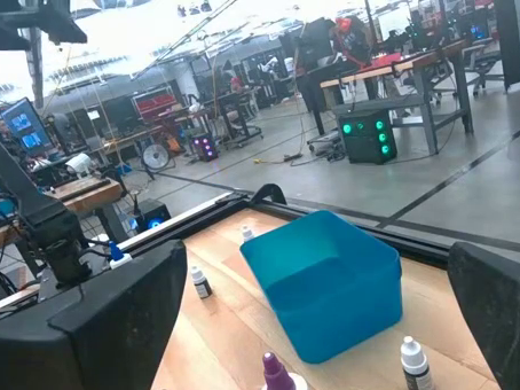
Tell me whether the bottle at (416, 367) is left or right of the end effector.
Right.
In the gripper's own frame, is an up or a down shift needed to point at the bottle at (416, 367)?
Down.
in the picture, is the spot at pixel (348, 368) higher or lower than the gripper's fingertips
Lower.
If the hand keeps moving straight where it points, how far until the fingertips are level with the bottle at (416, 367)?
4.3 inches.
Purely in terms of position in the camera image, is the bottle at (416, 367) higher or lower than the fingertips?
Lower.
